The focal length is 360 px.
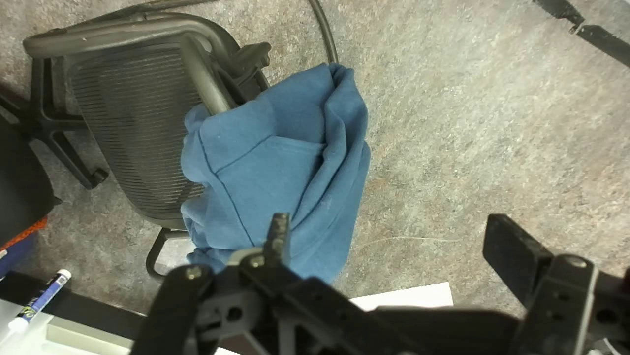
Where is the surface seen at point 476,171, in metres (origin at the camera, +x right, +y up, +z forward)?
(0.607, 0.026, 1.367)

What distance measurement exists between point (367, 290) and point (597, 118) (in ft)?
3.727

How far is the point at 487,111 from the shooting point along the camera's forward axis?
1248mm

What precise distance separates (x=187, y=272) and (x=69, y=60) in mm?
925

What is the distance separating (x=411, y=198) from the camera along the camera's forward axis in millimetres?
1454

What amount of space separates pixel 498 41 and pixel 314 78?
93.4cm

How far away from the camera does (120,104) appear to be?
894 mm

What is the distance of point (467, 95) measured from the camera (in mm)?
1227

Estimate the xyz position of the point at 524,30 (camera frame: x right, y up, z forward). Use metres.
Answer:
(0.643, 0.455, 1.113)

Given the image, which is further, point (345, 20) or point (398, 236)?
point (398, 236)

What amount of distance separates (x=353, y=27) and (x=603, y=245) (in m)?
1.353

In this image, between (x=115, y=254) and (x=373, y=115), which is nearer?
(x=373, y=115)

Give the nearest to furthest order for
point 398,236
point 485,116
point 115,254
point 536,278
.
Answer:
point 536,278
point 485,116
point 398,236
point 115,254

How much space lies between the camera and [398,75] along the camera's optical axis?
1.212 meters

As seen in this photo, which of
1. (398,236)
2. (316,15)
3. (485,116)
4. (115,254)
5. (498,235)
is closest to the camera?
(498,235)

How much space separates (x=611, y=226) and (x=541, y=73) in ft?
2.445

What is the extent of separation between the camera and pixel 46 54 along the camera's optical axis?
604 mm

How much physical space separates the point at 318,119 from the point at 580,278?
33.5 centimetres

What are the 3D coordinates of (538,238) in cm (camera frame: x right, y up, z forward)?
(92.3, -25.2, 149.9)

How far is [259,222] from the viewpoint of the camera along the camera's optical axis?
35.5cm

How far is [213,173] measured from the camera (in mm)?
335

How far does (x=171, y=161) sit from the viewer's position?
95.9 cm

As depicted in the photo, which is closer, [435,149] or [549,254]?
[549,254]
